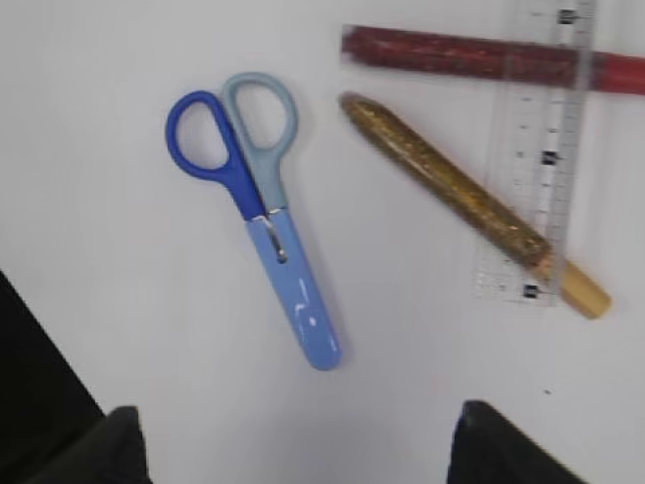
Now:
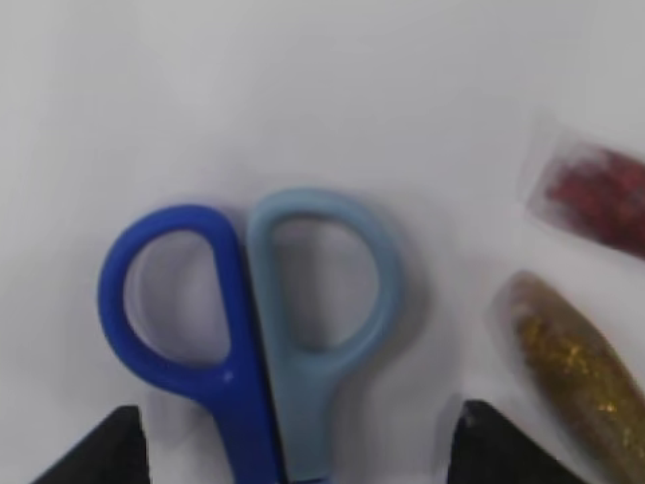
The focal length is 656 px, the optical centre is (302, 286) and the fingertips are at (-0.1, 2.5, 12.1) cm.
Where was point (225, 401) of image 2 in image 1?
[231, 180]
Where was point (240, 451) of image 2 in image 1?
[242, 197]
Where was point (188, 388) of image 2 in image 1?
[213, 177]
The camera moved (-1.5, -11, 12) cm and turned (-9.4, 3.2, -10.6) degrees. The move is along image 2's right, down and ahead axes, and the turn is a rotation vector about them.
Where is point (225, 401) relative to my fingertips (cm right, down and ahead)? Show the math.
In image 1: (231, 180)
Lens distortion: small
With the camera's turn undone = (231, 180) rotated by (9.4, -3.2, 10.6) degrees = (222, 49)
Disparity in y = 49 - 401 = -352 px
Pixels from centre = 49 - 286 = -237 px
Depth = (focal length * move down - pixels from centre * move ahead) / disparity = (656 * (-11) - (-237) * 12) / (-352) = (-7216 - (-2844)) / (-352) = -4372 / (-352) = 12.4 cm
Right of the camera = (x - centre x) * depth / focal length = (225 - 302) * 12.4 / 656 = -1.5 cm
Down from the camera = (y - centre y) * depth / focal length = (401 - 286) * 12.4 / 656 = 2.2 cm
From the fingertips = (right, down, depth) - fingertips = (-1.5, 2.2, 12.4) - (-0.1, 2.5, 12.1) = (-1.4, -0.3, 0.3) cm
Between the fingers? yes
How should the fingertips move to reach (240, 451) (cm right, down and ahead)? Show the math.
In image 1: (242, 197)
Lens distortion: small
With the camera's turn undone = (242, 197) rotated by (9.4, -3.2, 10.6) degrees = (230, 70)
Disparity in y = 70 - 451 = -381 px
Pixels from centre = 70 - 286 = -216 px
Depth = (focal length * move down - pixels from centre * move ahead) / disparity = (656 * (-11) - (-216) * 12) / (-381) = (-7216 - (-2592)) / (-381) = -4624 / (-381) = 12.1 cm
Right of the camera = (x - centre x) * depth / focal length = (240 - 302) * 12.1 / 656 = -1.1 cm
Down from the camera = (y - centre y) * depth / focal length = (451 - 286) * 12.1 / 656 = 3.0 cm
From the fingertips = (right, down, depth) - fingertips = (-1.1, 3.0, 12.1) - (-0.1, 2.5, 12.1) = (-1.0, 0.5, 0.0) cm
Between the fingers? yes
